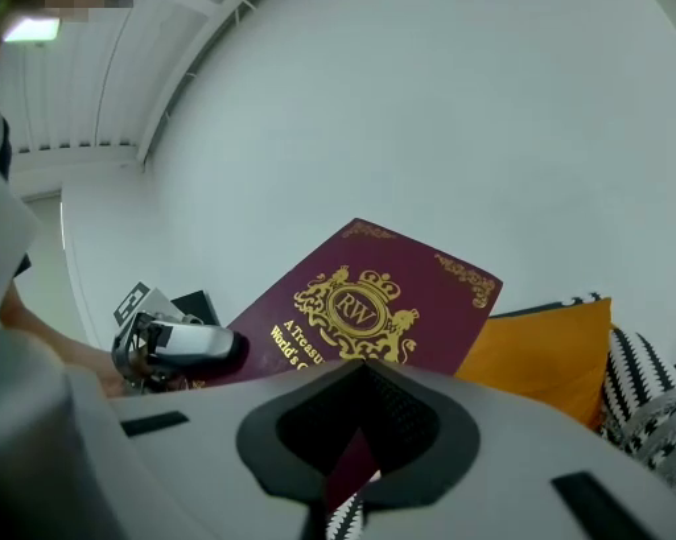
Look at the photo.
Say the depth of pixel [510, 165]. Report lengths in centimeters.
That's 39.1 centimeters.
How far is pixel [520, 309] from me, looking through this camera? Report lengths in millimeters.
462 millimeters.
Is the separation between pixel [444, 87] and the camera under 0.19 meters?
Nope.
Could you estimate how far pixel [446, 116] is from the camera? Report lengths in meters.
That's 0.443 meters.
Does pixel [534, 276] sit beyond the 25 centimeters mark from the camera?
Yep.
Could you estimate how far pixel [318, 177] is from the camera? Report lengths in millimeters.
Estimated at 718 millimeters.
